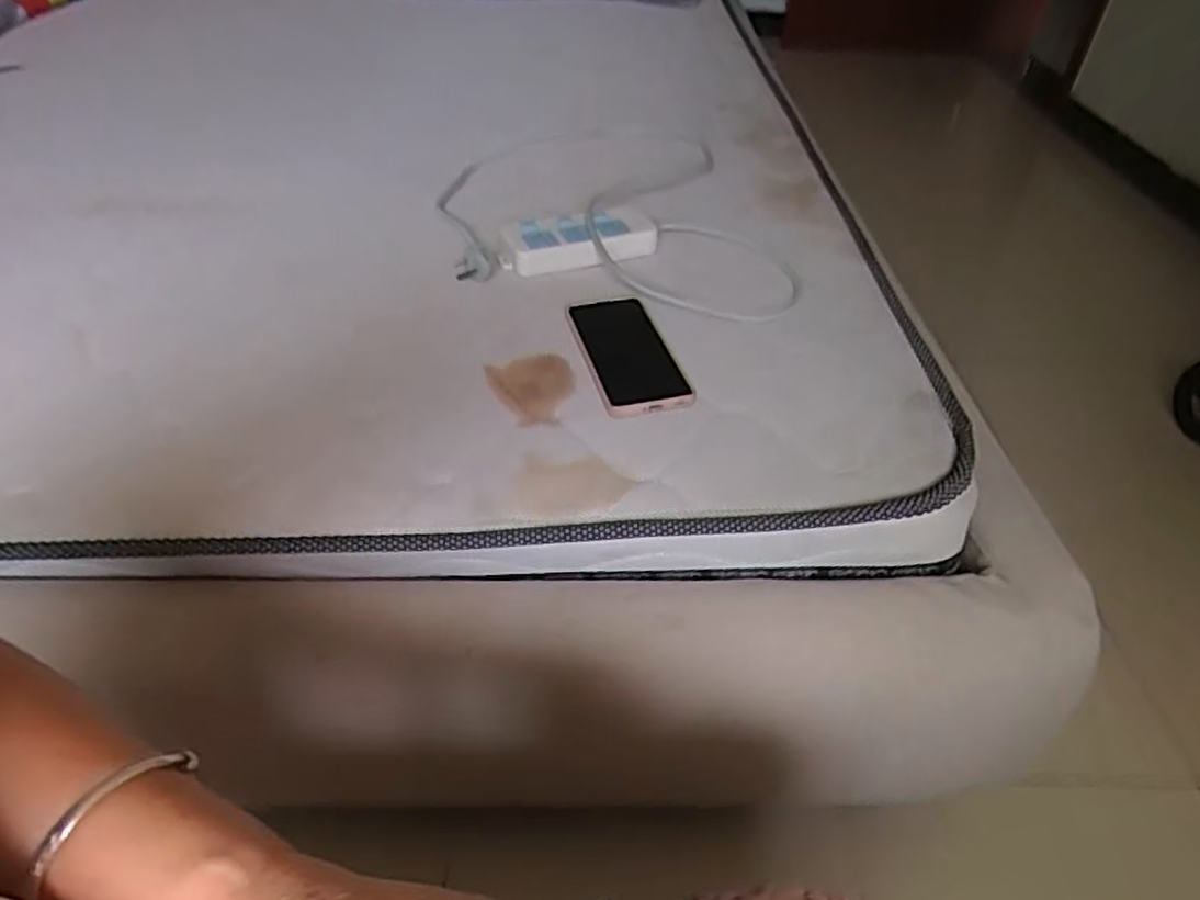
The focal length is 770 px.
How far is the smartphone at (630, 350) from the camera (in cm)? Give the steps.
Opposite edges: (605, 300), (656, 410)
Real size across the line of sight: about 11.3 cm
Size in the image = sqrt((656 - 605)^2 + (410 - 300)^2) = 121 px
Distance from the camera = focal length * real size / size in the image = 770 * 11.3 / 121 = 71.9 cm
